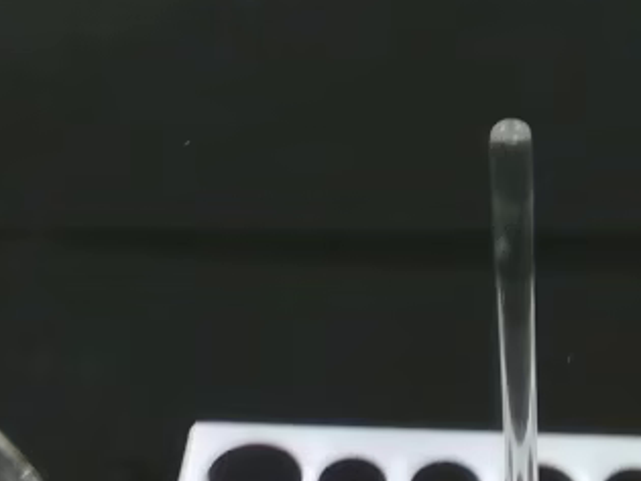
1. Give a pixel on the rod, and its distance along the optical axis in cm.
column 509, row 351, 28.0 cm
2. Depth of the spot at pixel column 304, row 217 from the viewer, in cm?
60.5 cm
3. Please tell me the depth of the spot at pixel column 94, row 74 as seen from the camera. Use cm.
71.0 cm
